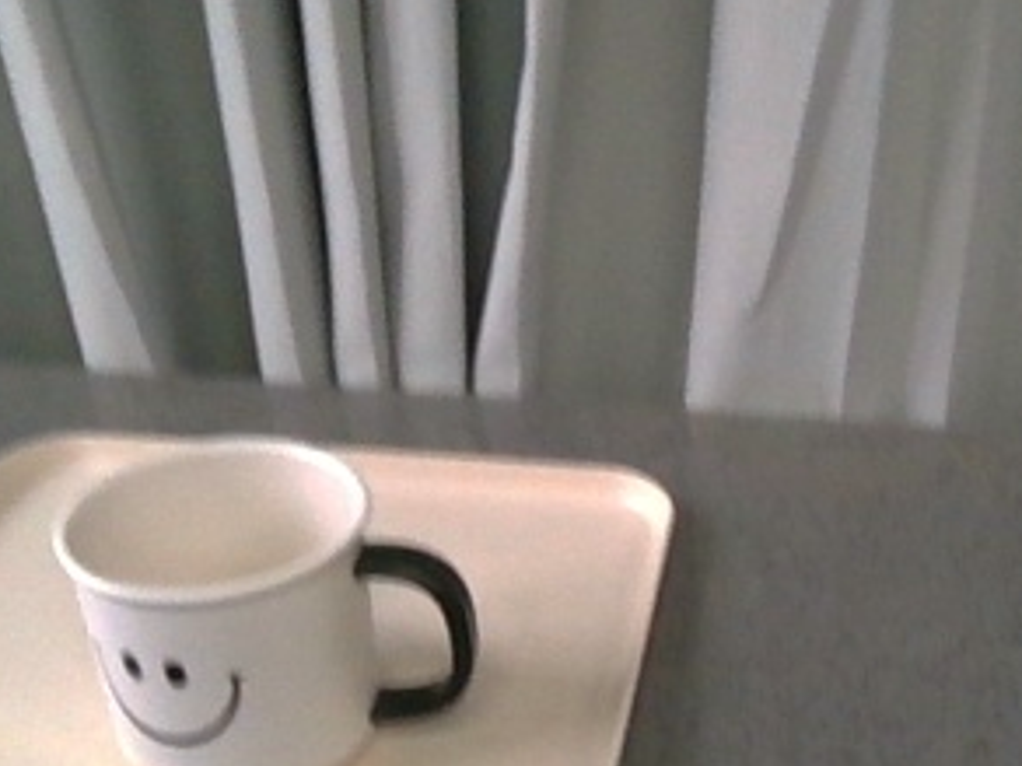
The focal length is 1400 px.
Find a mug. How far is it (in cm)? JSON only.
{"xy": [243, 666], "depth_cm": 40.8}
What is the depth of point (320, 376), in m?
0.71
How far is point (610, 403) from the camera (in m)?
0.68
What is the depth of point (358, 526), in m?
0.42
